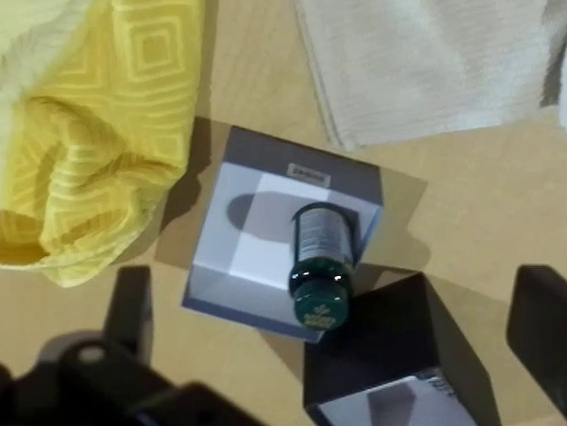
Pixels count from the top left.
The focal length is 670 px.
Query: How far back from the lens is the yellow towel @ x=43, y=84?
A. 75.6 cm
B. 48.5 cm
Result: B
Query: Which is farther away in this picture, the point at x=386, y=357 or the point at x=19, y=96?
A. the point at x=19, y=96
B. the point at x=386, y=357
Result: B
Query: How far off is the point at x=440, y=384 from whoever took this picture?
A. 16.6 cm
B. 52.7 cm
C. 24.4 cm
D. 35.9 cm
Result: B
